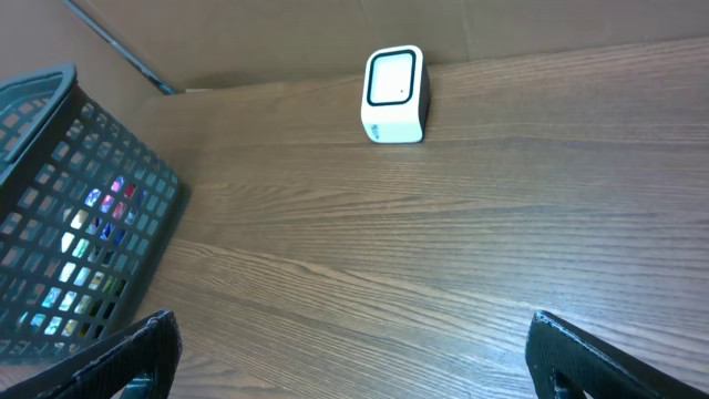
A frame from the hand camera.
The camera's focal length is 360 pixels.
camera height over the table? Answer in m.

0.432 meters

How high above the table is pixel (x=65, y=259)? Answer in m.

0.156 meters

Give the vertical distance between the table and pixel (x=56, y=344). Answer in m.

0.106 meters

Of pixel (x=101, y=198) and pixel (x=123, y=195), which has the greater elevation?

pixel (x=101, y=198)

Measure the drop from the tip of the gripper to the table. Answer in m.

0.341 meters

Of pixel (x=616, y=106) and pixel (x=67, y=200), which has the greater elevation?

pixel (x=67, y=200)

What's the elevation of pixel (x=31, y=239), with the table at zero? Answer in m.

0.206 meters

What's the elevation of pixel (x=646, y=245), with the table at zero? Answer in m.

0.000 meters

